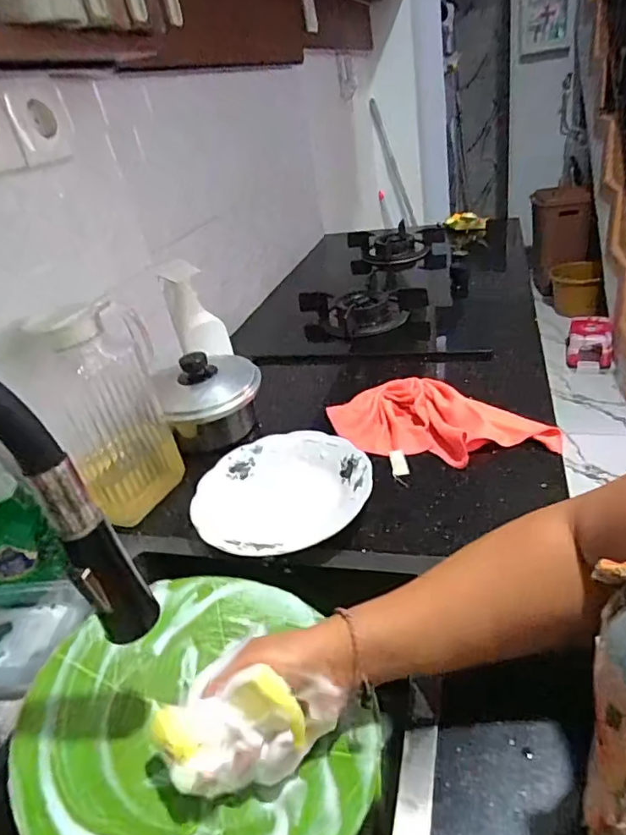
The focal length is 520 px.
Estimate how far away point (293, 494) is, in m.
0.608
